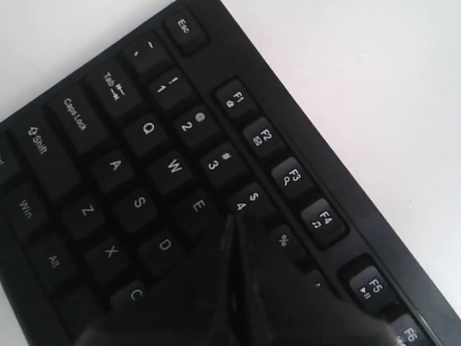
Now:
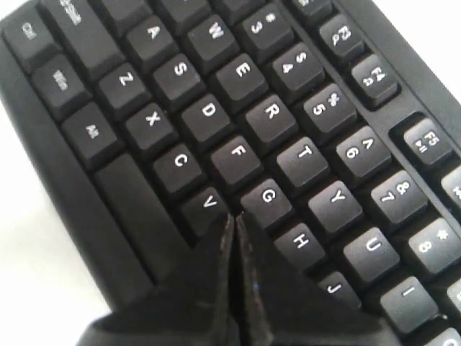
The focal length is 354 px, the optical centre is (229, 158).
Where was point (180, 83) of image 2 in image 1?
[139, 217]
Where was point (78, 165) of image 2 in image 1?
[41, 293]
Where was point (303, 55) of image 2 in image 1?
[255, 193]
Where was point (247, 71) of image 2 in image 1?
[202, 207]
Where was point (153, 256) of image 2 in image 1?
out of view
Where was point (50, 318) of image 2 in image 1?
out of view
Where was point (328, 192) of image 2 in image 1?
hidden
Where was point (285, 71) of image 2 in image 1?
[238, 209]
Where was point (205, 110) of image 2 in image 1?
[162, 245]
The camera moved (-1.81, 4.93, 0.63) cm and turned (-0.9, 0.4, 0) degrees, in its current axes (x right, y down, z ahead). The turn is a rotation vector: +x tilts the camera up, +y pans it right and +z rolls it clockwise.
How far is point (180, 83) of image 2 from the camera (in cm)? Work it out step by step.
In image 1: (139, 217)
Lens distortion: small
Corrected for the turn = (139, 217) rotated by (0.9, -0.4, 0) degrees = (137, 211)
Shift in y = 211 - 83 = 128 px
Pixels from centre = 211 - 158 = 53 px
Depth = (focal length * move down - pixels from centre * move ahead) / shift = (354 * 4.93 - 53 * 0.63) / 128 = (1745.22 - 33.39) / 128 = 1711.83 / 128 = 13.4 cm
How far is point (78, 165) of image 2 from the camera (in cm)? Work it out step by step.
In image 1: (41, 293)
Lens distortion: small
Corrected for the turn = (41, 293) rotated by (0.9, -0.4, 0) degrees = (39, 287)
Shift in y = 287 - 165 = 122 px
Pixels from centre = 287 - 158 = 129 px
Depth = (focal length * move down - pixels from centre * move ahead) / shift = (354 * 4.93 - 129 * 0.63) / 122 = (1745.22 - 81.27) / 122 = 1663.95 / 122 = 13.6 cm
